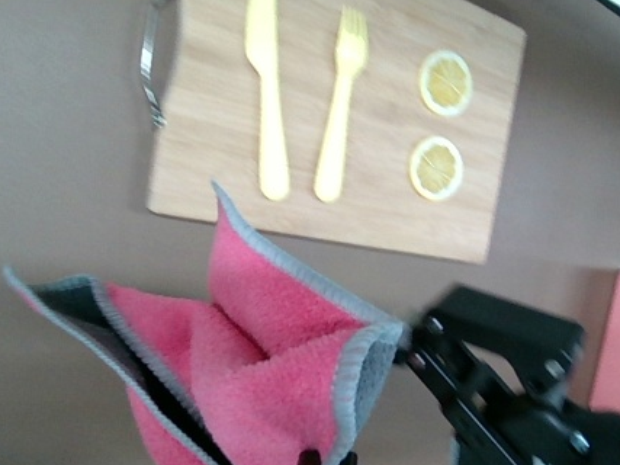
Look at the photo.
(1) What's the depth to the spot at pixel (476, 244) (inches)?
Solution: 23.4 inches.
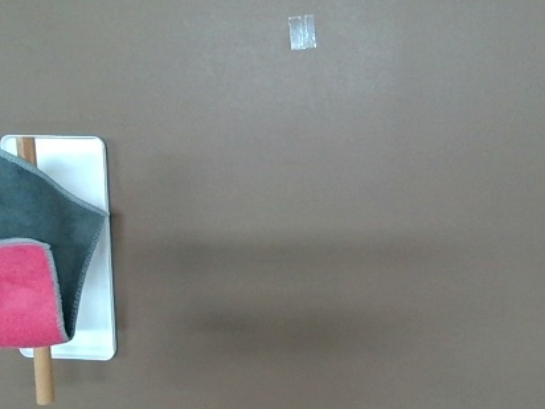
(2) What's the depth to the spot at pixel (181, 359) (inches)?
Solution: 21.9 inches.
